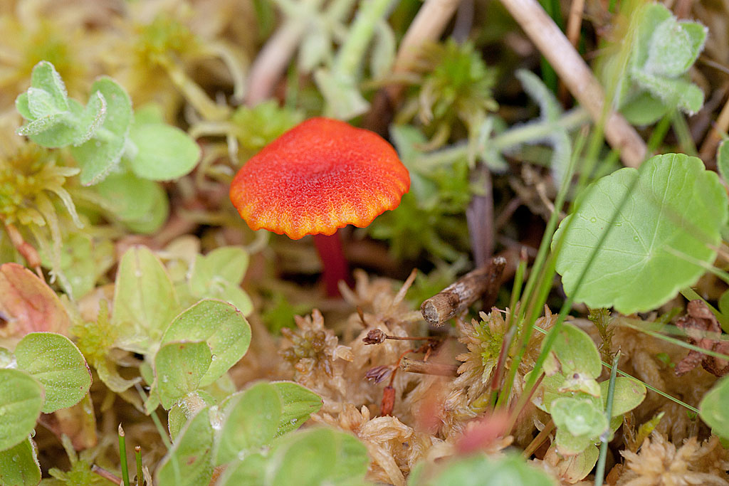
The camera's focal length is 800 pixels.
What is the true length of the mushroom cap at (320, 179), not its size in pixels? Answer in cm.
approximately 1.9 cm
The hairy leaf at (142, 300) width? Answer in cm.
approximately 0.7 cm
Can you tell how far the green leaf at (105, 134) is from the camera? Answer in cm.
approximately 9.4 cm
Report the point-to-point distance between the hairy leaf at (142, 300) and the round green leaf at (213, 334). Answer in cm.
approximately 1.5 cm
